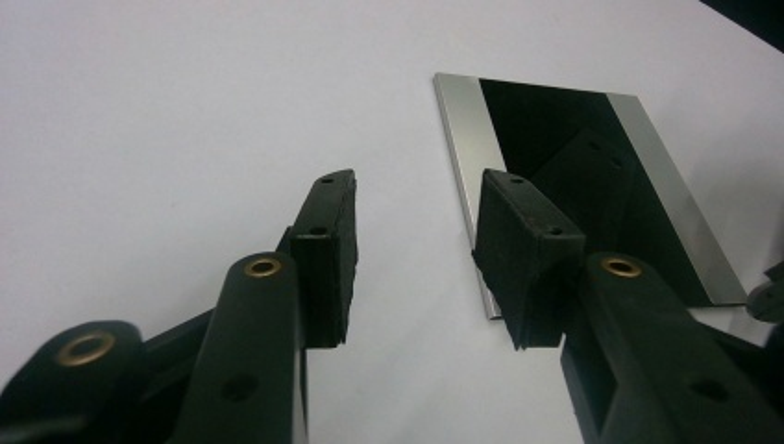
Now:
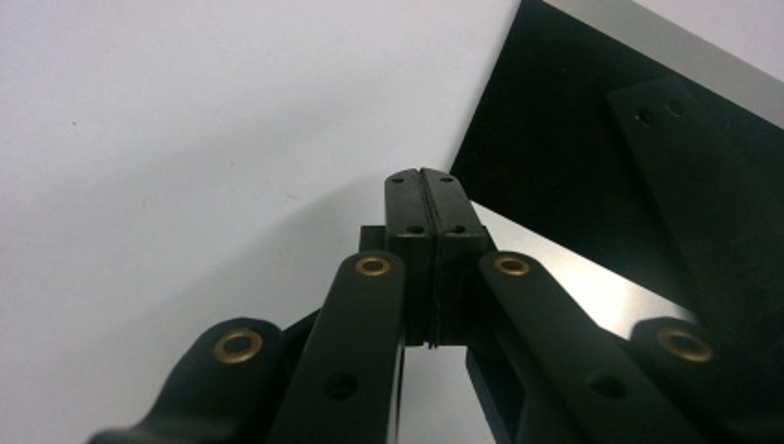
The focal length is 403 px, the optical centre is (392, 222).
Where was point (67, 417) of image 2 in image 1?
out of view
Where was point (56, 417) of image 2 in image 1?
out of view
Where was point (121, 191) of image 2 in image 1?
out of view
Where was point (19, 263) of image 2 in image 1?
out of view
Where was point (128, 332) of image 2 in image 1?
out of view
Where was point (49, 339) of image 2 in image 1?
out of view
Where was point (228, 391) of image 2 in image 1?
on the gripper
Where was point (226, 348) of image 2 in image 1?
on the gripper
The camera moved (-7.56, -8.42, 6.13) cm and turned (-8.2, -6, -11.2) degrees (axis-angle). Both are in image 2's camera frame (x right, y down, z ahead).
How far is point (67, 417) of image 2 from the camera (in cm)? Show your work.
Same point in image 1: out of view, so can't triangulate
Depth by eye ≈ 9.5 cm
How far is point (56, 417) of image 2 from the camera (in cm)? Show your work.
Same point in image 1: out of view, so can't triangulate
Depth by eye ≈ 9.5 cm
